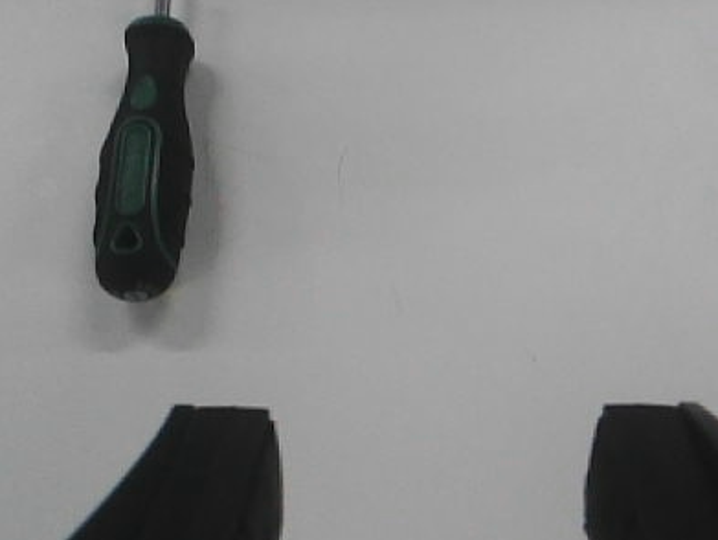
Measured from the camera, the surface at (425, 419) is 0.305m away.
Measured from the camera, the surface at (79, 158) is 0.353m away.
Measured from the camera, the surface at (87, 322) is 0.327m away.
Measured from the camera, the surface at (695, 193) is 0.330m away.
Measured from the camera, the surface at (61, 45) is 0.375m away.
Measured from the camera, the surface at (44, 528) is 0.301m away.
